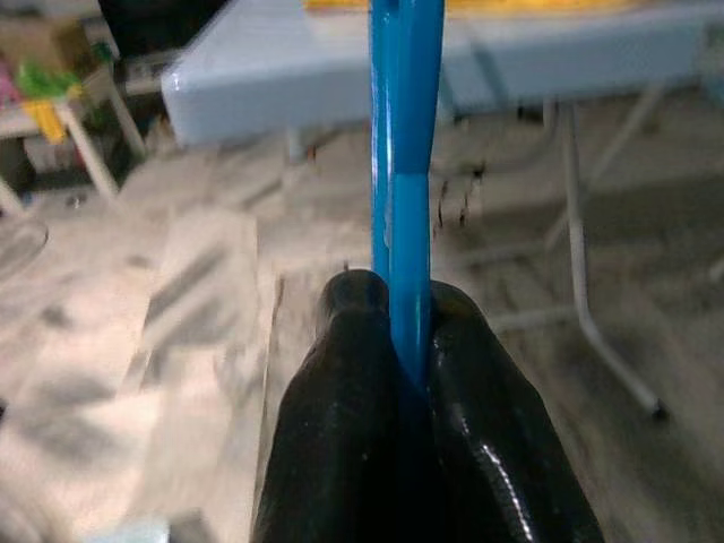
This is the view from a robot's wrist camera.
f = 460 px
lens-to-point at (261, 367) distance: 1.07 meters
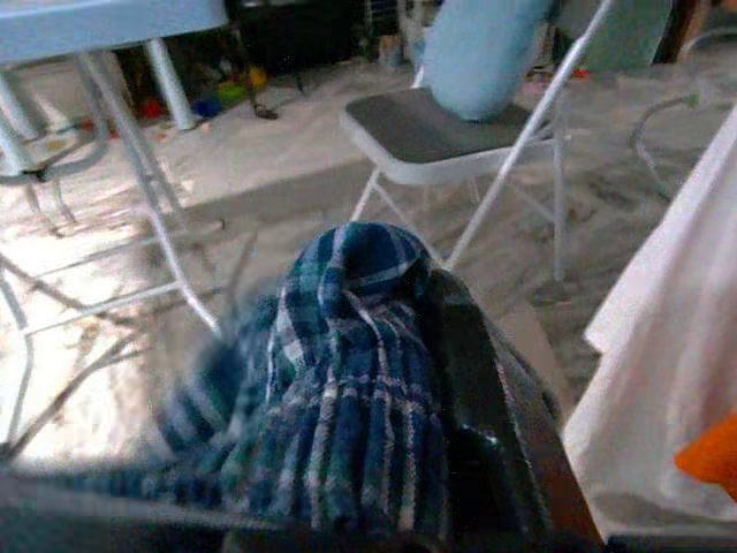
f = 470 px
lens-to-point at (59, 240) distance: 1.48 meters
